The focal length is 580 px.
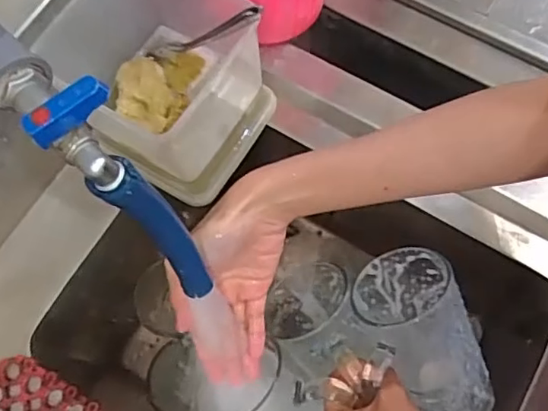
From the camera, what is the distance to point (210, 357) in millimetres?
446

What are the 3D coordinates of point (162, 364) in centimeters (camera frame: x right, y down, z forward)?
(-12.5, 18.0, 68.5)

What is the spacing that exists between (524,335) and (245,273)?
13.81 inches

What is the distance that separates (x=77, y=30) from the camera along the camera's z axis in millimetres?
487

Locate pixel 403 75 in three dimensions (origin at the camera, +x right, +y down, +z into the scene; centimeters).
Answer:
(14.9, -14.8, 64.1)

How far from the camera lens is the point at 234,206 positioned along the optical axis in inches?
15.49

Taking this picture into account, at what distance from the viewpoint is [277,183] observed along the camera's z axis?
0.387 metres

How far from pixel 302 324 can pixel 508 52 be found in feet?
1.140

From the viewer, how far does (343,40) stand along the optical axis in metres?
0.651

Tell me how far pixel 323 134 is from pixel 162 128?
0.518ft

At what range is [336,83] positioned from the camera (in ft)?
1.902

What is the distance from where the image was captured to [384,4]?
1.980 feet

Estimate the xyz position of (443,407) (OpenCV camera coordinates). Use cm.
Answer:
(14.7, 17.2, 49.6)

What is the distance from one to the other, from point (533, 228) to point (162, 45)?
39.9 cm

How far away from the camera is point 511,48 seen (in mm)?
574

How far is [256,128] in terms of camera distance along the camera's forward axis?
0.587 metres
